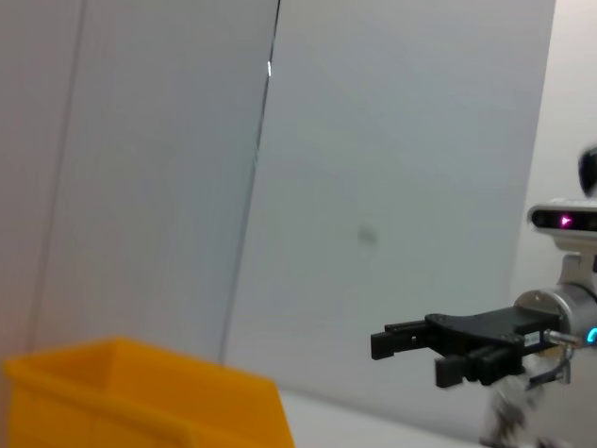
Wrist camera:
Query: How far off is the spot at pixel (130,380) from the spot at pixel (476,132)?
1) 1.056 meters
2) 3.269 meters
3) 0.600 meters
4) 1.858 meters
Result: 3
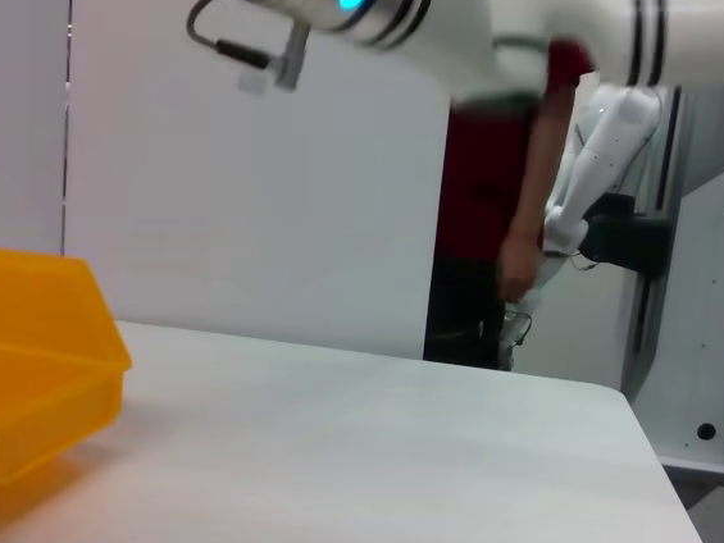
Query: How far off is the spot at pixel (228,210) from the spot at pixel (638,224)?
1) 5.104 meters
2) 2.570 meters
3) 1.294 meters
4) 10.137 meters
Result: 3
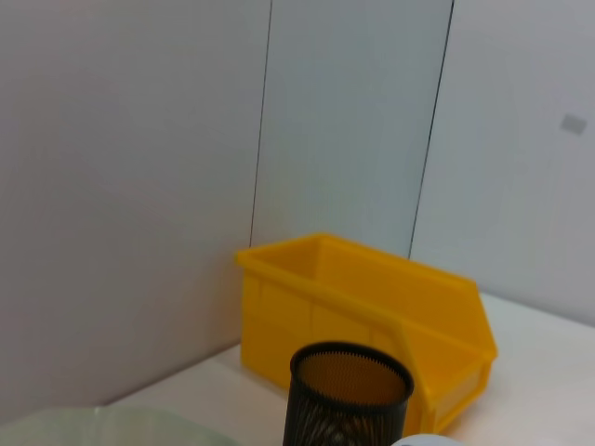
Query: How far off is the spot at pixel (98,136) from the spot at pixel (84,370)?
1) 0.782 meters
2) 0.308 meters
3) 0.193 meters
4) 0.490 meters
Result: 3
